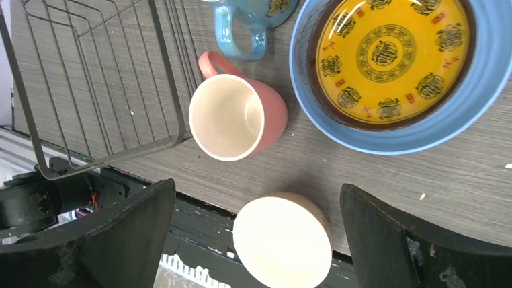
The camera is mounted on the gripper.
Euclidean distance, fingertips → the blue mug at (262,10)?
roughly 8.2 inches
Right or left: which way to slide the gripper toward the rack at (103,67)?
left
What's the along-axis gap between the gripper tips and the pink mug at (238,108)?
roughly 7.5 inches
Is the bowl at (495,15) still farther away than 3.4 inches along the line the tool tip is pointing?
yes
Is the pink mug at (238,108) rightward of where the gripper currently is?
no
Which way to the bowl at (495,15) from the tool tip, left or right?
right
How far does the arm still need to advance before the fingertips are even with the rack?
roughly 12.8 inches
